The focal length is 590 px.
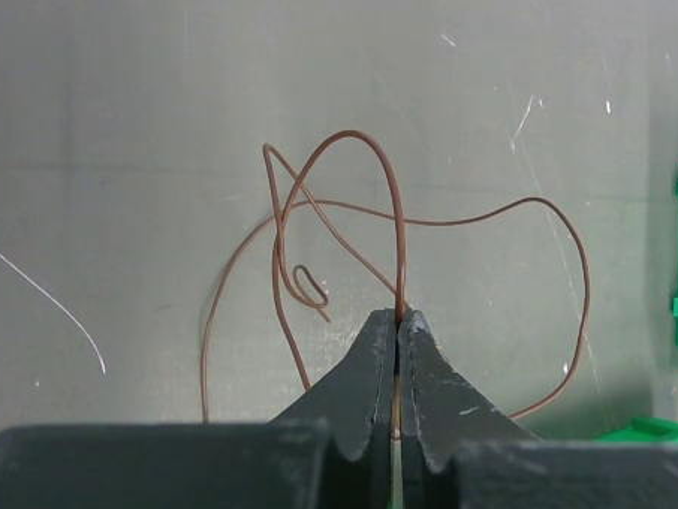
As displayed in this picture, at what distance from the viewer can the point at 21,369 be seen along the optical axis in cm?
26.9

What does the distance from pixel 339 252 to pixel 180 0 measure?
14.9 cm

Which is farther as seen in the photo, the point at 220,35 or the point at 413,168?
the point at 413,168

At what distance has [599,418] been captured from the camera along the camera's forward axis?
39.8cm

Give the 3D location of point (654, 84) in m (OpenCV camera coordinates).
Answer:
(0.236, -0.127, 0.415)

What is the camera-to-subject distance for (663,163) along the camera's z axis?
0.42 metres

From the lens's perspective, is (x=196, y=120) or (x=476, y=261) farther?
(x=476, y=261)

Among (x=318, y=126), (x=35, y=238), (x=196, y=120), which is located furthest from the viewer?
(x=318, y=126)

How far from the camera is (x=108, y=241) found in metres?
0.28

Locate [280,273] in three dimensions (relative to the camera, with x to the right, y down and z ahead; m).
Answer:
(-0.030, 0.010, 0.312)

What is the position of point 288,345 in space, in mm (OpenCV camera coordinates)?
(-26, 48, 313)

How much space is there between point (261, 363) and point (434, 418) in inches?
9.36

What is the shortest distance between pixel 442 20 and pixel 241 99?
134 mm

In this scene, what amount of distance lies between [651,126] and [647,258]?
98mm

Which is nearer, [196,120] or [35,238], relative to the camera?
[35,238]

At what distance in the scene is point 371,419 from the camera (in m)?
0.08

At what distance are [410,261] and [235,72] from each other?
0.459ft

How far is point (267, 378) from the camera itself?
310 mm

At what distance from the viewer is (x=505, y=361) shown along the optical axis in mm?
366

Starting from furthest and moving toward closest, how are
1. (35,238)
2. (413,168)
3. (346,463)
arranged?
(413,168) > (35,238) > (346,463)

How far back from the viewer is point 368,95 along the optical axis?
32.8 centimetres

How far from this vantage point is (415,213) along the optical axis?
34.1 centimetres

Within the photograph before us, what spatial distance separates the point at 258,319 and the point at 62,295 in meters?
0.09
